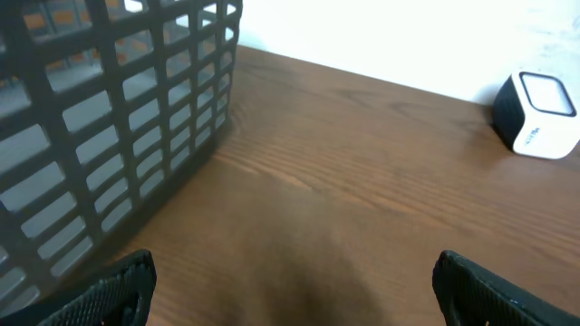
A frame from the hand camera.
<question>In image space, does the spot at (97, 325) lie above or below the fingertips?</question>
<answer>Below</answer>
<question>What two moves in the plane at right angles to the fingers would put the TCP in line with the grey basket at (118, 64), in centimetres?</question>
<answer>Left: 9.1 cm / up: 5.1 cm</answer>
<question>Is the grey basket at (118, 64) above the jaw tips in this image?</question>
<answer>Yes</answer>
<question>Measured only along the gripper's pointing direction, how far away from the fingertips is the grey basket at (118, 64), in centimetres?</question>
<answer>Approximately 9.0 cm</answer>
